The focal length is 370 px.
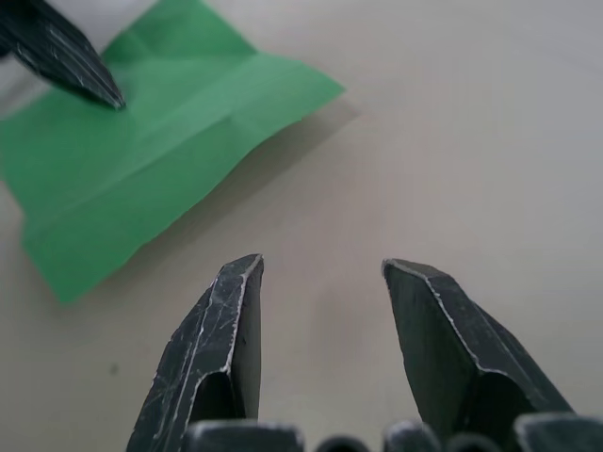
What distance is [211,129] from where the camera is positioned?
0.169m

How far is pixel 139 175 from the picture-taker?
6.45 inches

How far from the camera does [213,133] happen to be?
0.168 metres

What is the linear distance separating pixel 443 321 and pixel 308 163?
11.3 cm

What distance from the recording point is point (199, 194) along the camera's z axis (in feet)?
0.512

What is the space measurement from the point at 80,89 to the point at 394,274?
180 millimetres

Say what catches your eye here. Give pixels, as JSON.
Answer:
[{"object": "sheet", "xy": [142, 155]}]

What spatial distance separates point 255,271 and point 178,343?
0.027 meters

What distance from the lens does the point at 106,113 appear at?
0.197 m

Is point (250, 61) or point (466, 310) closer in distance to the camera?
point (466, 310)

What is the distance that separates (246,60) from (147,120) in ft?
0.206

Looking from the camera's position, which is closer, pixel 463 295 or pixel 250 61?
pixel 463 295

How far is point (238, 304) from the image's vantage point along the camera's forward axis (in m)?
0.069

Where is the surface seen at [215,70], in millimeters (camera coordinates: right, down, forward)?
(-48, -85, 203)

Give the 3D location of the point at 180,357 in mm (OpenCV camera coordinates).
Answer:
(-20, 22, 61)

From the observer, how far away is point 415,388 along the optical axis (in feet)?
0.260

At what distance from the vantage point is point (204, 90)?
0.194 meters

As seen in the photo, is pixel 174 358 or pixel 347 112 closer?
pixel 174 358
